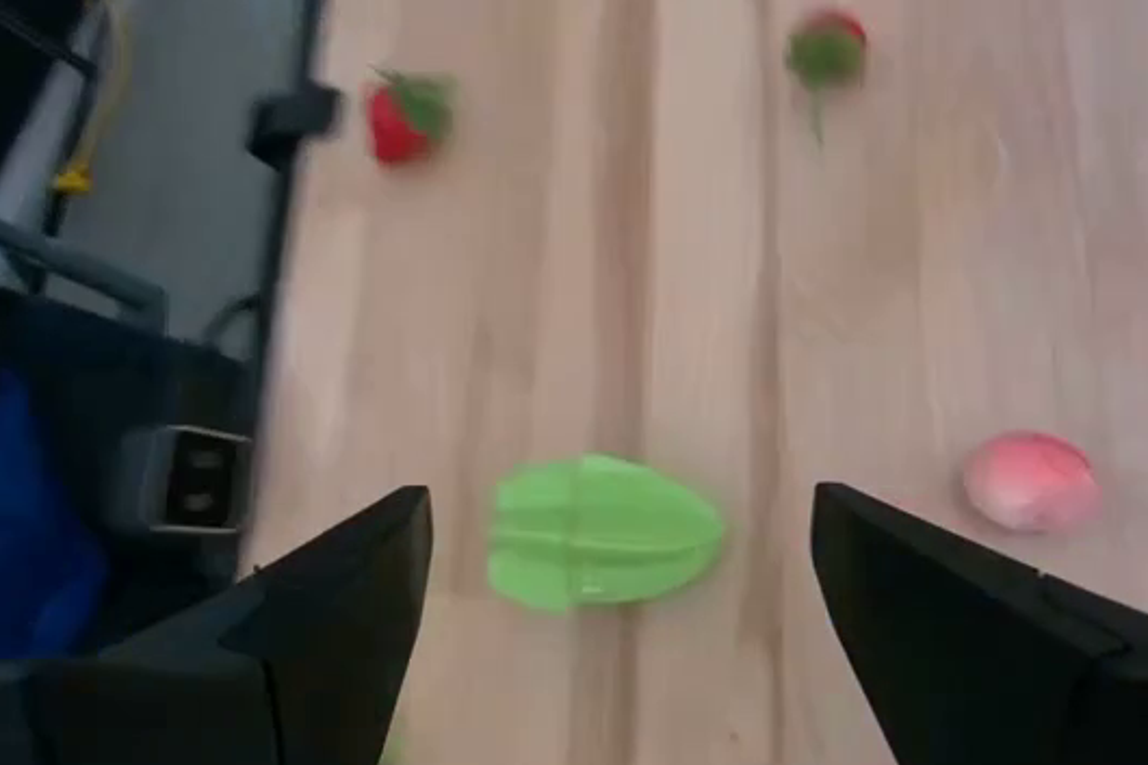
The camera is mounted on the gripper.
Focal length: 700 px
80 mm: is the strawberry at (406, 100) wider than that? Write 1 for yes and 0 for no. 0
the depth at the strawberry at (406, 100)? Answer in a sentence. The estimated depth of the strawberry at (406, 100) from the camera is 30.5 cm.
